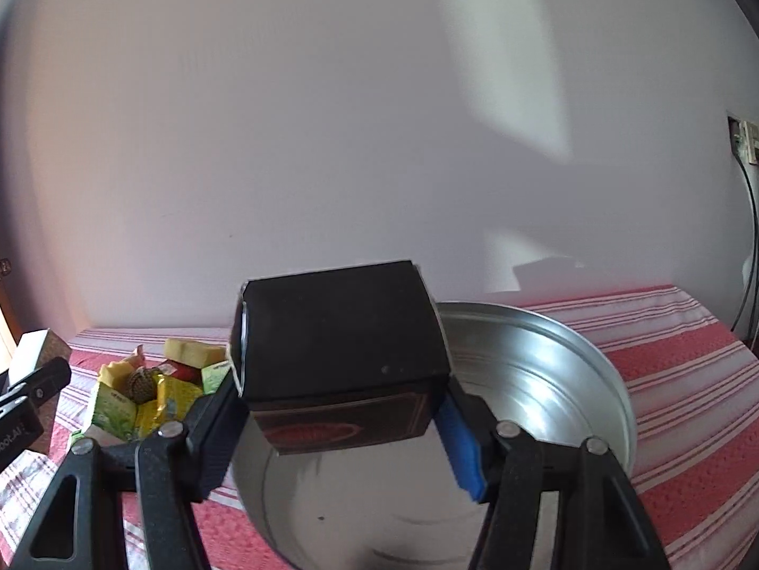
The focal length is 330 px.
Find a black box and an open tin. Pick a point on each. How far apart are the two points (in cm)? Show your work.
Black box: pixel (342, 344), depth ≈ 9.4 cm
Open tin: pixel (560, 397), depth ≈ 20.4 cm
Gap in the image plane ≈ 19.2 cm
Depth gap = 20.4 - 9.4 = 11.0 cm
Distance = √(gap in the image plane² + depth gap²) = √(19.2² + 11.0²) = 22.1 cm
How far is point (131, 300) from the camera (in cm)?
52.2
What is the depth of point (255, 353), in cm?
9.4
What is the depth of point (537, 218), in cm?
33.6
